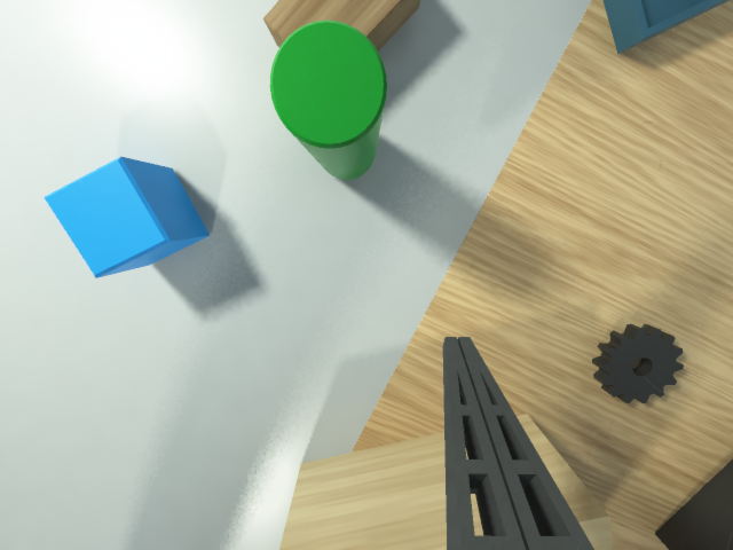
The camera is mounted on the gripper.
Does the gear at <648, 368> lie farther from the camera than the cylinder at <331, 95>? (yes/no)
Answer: Yes
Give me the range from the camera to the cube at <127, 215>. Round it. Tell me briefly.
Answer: Measured from the camera, the cube at <127, 215> is 5 inches away.
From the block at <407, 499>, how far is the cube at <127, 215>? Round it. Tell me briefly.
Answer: As the crow flies, the block at <407, 499> to the cube at <127, 215> is 7 inches.
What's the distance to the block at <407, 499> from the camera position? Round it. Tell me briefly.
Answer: From the lens, the block at <407, 499> is about 6 inches away.
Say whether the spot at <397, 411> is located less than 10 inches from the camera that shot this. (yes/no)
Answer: Yes
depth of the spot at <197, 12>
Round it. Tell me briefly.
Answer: The spot at <197, 12> is at a depth of 6 inches.
